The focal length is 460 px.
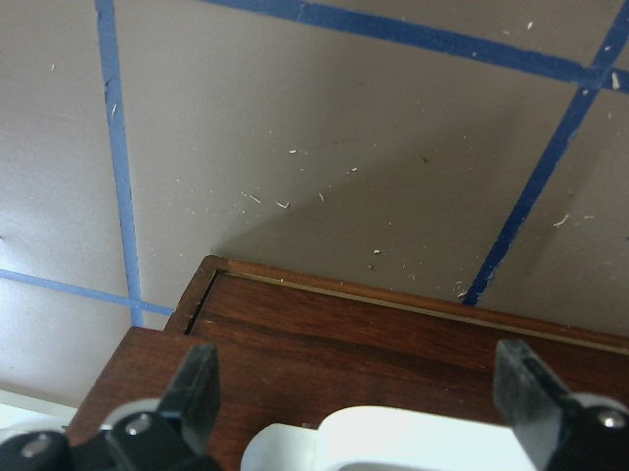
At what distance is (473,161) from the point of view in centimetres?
24.9

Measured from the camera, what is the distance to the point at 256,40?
0.745ft

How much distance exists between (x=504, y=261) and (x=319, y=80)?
15.8 cm

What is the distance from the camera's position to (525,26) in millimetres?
207

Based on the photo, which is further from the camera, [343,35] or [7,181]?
[7,181]

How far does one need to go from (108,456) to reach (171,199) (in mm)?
221

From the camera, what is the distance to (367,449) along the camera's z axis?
19.2 centimetres

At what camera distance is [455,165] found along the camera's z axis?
0.826 feet

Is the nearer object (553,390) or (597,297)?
(553,390)

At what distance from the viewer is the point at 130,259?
1.085ft

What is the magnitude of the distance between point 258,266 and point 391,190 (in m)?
0.106

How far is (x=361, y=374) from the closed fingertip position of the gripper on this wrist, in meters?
0.103

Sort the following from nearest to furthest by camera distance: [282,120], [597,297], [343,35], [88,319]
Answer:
[343,35] → [282,120] → [597,297] → [88,319]

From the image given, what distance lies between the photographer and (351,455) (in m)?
0.192

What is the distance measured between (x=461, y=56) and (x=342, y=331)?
16.5 centimetres

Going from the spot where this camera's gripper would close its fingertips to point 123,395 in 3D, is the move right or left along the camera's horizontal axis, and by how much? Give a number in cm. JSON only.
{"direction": "left", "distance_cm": 10.8}

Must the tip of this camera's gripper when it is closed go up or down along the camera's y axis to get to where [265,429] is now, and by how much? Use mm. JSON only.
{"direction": "down", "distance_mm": 51}

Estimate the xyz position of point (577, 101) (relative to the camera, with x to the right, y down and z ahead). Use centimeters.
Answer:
(12.5, -6.5, 22.4)

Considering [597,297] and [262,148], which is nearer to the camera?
[262,148]

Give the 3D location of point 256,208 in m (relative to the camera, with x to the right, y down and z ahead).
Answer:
(-0.042, -0.016, 0.288)

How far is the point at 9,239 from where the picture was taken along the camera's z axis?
338 mm

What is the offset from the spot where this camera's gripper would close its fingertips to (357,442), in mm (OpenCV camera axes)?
(3, 50, 36)

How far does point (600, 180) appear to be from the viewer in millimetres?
246

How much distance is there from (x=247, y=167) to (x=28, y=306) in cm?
25.0

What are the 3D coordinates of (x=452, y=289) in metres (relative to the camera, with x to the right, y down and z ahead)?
(0.087, 0.037, 0.306)

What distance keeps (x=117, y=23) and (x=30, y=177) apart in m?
0.130

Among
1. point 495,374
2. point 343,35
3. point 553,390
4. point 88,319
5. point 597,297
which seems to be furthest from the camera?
point 88,319
